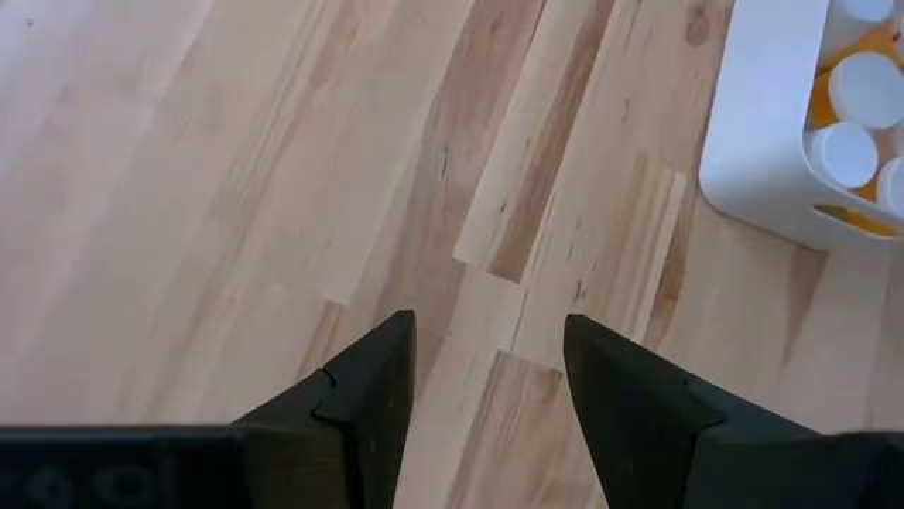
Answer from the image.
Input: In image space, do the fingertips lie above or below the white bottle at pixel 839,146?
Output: Below.
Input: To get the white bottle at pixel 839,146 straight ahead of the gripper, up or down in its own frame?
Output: Up.
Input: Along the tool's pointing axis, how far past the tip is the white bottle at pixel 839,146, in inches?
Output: 6.1 in.
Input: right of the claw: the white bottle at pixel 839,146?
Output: Yes.
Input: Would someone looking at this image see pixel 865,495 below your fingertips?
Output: Yes.
